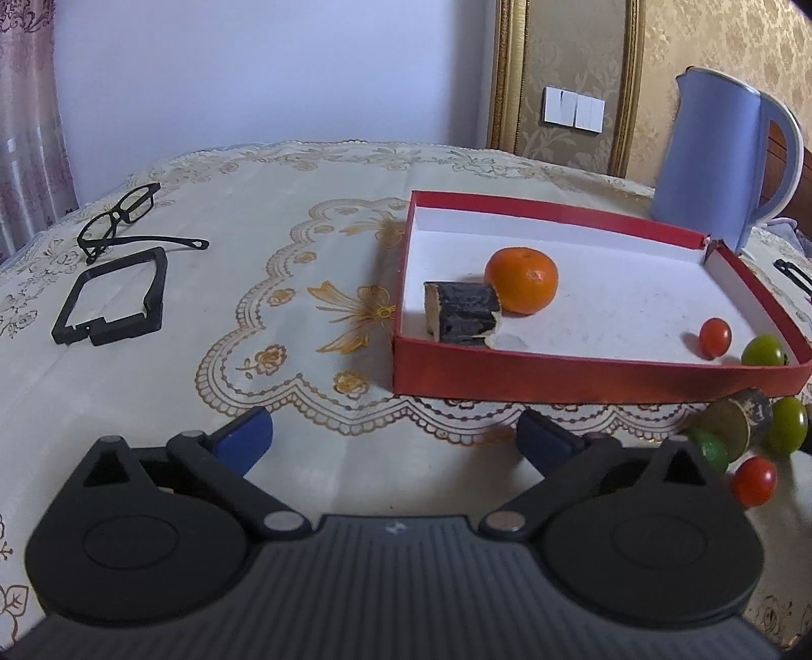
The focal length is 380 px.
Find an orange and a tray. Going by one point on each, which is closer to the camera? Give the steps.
Orange: at (522, 275), depth ≈ 20.4 cm
Tray: at (641, 285), depth ≈ 25.6 cm
Comparison: 20.4 < 25.6
Closer: orange
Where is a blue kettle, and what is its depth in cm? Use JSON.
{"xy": [691, 193], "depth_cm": 33.3}
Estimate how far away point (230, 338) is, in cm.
19.6
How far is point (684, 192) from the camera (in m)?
0.342
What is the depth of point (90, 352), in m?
0.179
